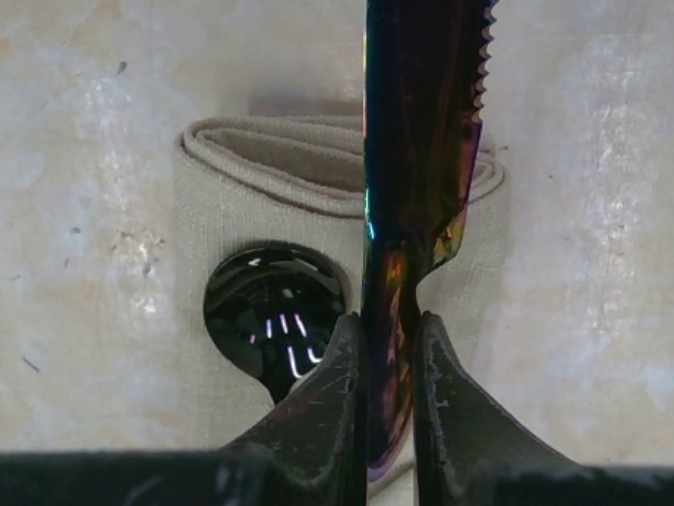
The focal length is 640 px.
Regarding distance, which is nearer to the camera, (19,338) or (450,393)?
(450,393)

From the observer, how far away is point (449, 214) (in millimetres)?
123

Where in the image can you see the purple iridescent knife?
[424, 60]

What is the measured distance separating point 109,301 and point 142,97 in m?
0.07

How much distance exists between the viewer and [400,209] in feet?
0.40

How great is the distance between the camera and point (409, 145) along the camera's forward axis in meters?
0.12

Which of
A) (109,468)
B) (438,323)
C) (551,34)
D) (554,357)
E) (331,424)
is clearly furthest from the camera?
(554,357)

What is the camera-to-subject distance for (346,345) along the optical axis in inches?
4.74

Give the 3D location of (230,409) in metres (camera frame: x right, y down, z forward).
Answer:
(-0.036, 0.054, 0.224)

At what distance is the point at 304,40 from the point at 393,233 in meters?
0.07

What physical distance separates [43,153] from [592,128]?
160 mm

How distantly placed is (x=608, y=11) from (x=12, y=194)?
18.2 cm

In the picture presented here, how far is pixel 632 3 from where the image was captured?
15.4 centimetres

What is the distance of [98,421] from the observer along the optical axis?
23.6cm

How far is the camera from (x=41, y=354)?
22.8 centimetres

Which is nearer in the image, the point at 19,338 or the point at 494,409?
the point at 494,409

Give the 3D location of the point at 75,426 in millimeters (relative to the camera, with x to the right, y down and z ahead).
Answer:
(-92, 61, 238)

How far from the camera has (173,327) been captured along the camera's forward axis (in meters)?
0.21

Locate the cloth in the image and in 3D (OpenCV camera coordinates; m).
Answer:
(233, 200), at (-0.029, -0.015, 0.186)
